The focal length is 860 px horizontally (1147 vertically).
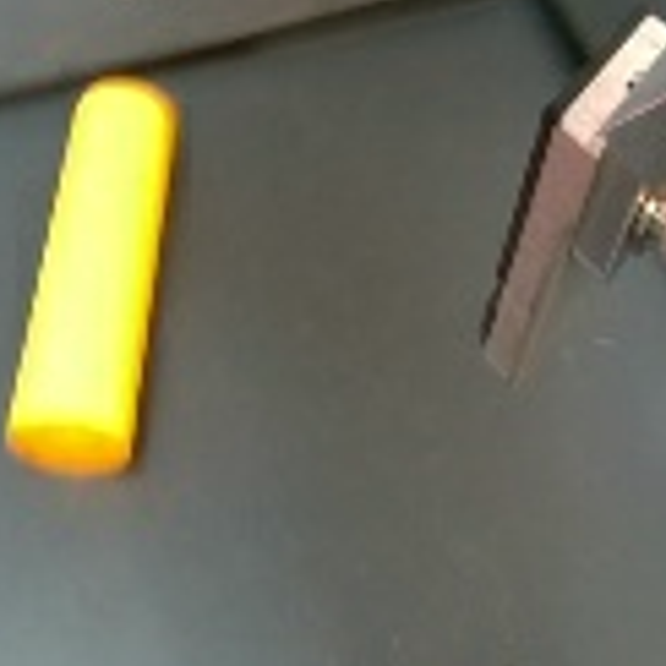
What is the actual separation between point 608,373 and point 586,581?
54mm

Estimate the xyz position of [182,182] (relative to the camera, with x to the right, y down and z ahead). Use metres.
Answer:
(-0.053, -0.039, 0.294)

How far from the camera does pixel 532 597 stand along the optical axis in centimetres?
23.5

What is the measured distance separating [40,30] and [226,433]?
137 millimetres

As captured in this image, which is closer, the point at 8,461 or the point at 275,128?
the point at 8,461

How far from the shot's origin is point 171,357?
10.28 inches

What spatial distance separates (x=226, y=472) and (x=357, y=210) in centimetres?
8.8

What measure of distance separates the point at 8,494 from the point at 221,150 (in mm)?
119

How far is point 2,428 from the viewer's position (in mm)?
245

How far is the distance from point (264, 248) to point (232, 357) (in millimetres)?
35

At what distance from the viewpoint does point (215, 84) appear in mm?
318

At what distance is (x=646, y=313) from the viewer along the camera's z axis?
0.926ft

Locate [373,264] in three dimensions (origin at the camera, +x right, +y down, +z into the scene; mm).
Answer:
(13, -17, 283)

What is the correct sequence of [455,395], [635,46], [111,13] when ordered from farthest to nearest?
[111,13]
[455,395]
[635,46]

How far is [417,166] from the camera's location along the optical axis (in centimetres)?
30.6

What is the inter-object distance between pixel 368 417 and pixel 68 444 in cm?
8.7

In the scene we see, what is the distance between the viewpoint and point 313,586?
0.759 ft

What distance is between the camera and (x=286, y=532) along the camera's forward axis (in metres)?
0.238

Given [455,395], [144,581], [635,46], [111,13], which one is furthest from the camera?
[111,13]

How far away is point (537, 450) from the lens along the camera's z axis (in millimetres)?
256

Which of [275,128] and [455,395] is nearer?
[455,395]

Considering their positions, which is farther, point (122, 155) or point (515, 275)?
point (122, 155)

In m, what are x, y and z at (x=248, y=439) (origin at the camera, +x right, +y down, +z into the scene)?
(-0.025, 0.023, 0.250)
